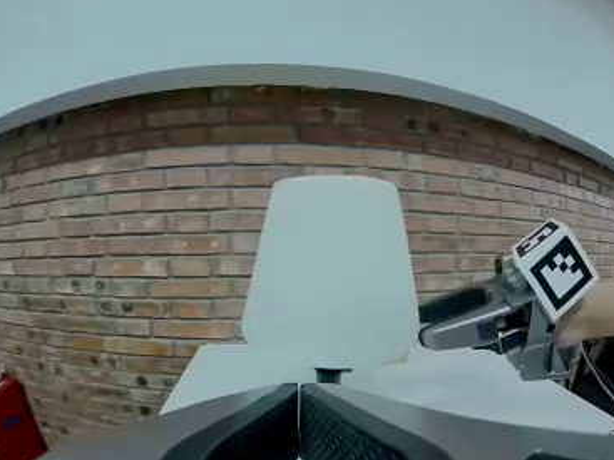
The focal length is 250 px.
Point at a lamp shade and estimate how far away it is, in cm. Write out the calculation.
Pixel: (330, 300)
Endpoints: (331, 178), (331, 368)
Span in the image = 368 - 178 = 190 px
Real span ≈ 16.8 cm
Depth = focal length × real span / span in the image = 250 × 16.8 / 190 = 22.1 cm
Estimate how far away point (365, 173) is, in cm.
64.8
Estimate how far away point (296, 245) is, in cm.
22.3
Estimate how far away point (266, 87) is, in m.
0.599
